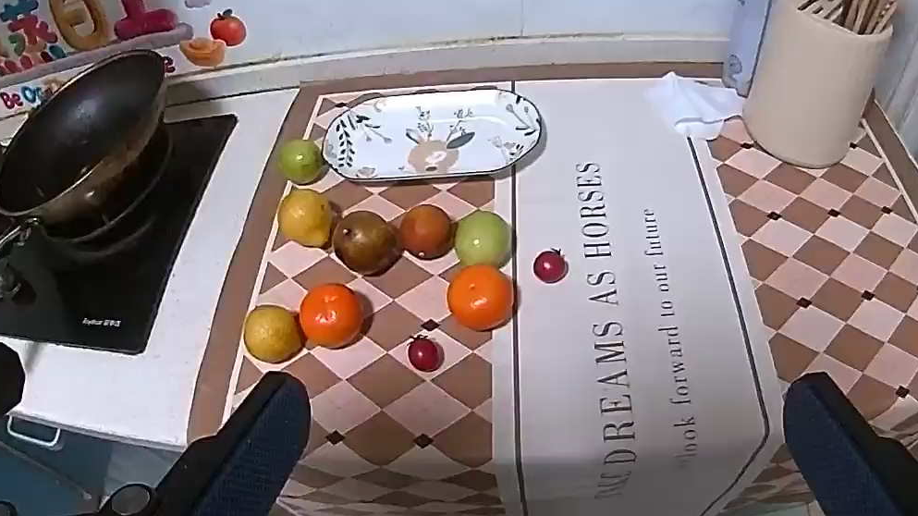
Listing the yellow fruit near 270,334 and the small red tomato near 552,267 by position from left to right, someone accidentally reversed the order. Which ended up last, the small red tomato near 552,267 or the yellow fruit near 270,334?
the yellow fruit

To stop the green apple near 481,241 from being pushed sideways into the yellow fruit near 270,334, which side of the green apple should a stopper go on, left or right, as the camera sees it?
left

Viewed upside down, would the yellow fruit near 270,334 look lower in the photo than the green apple?
no

